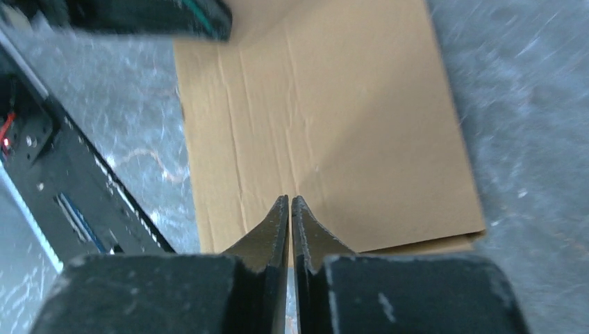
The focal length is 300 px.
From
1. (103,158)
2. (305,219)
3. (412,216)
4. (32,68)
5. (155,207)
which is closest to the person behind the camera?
(305,219)

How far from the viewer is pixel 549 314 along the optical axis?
172mm

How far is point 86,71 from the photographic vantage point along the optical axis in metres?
0.340

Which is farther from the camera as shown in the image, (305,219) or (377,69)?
(377,69)

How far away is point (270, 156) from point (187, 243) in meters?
0.136

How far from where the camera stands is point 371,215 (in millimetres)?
174

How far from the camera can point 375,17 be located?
7.38 inches

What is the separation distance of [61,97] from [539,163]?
0.464 meters

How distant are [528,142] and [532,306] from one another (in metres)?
0.097

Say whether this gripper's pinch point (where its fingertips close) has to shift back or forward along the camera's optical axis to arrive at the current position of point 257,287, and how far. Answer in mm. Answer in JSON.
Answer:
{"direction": "back", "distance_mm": 103}

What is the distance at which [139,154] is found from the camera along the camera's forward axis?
0.984 ft

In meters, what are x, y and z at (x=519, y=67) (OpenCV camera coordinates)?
(0.142, -0.063, 0.186)

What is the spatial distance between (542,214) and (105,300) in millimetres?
222

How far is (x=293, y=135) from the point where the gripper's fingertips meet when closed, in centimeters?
5.4

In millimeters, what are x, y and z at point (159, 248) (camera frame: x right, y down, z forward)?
(-125, 76, 281)

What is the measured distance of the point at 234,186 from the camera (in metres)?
0.197

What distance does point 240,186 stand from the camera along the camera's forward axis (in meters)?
0.195

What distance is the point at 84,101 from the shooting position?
1.107 ft

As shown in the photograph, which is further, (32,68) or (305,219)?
(32,68)

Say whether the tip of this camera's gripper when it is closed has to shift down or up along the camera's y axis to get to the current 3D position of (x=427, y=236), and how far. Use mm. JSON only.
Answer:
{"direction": "down", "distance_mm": 22}

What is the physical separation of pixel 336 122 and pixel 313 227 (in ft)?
0.321

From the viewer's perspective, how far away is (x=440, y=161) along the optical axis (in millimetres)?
170

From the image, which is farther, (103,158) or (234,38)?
(103,158)

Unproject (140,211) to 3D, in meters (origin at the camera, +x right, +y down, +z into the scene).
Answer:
(-0.150, 0.043, 0.294)

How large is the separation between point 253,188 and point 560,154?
185 mm

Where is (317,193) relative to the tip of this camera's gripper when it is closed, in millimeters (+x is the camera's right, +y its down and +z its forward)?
(16, -2, 31)

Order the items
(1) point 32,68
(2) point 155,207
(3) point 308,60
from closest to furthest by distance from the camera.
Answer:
(3) point 308,60, (2) point 155,207, (1) point 32,68
